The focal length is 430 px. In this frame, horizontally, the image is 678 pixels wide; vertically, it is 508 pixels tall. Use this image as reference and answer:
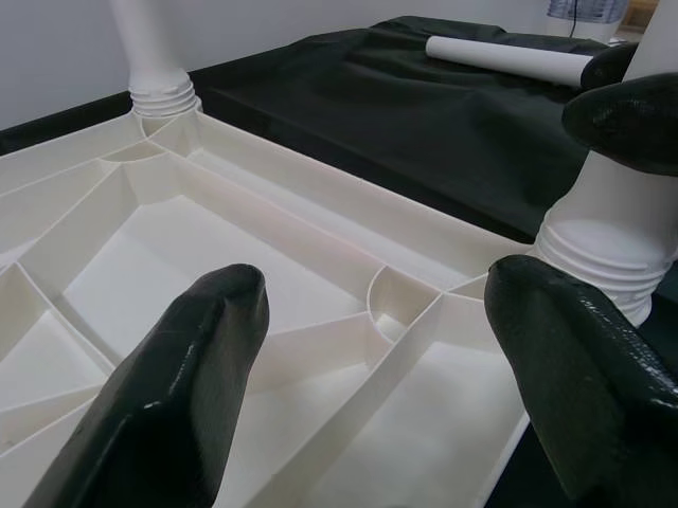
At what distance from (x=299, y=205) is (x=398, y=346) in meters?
0.15

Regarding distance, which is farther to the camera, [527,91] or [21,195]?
[527,91]

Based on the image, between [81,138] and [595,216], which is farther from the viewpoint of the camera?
[81,138]

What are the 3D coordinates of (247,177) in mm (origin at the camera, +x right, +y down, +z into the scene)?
(-71, -56, 322)

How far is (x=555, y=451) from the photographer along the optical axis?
74mm

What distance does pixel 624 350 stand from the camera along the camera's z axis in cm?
6.2

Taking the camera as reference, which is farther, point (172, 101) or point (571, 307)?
point (172, 101)

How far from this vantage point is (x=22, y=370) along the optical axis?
194 mm

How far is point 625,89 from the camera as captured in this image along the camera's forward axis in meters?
0.13

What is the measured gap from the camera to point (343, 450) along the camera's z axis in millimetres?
166

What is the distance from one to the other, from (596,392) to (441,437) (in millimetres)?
119

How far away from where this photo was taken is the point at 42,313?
0.22m

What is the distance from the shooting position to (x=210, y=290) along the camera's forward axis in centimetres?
8.0

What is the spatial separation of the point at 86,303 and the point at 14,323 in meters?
0.03

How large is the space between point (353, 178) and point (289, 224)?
50 mm

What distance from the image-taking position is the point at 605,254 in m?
0.18

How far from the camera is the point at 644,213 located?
164mm

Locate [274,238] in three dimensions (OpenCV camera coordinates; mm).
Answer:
(-41, -8, 258)

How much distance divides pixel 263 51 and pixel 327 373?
1.772 ft

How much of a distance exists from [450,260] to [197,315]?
194mm

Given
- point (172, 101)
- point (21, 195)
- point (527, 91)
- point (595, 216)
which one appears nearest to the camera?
point (595, 216)

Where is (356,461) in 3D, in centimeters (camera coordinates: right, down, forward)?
(0.5, 7.9, 16.3)

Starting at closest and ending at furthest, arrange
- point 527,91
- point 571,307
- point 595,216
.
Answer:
point 571,307 < point 595,216 < point 527,91
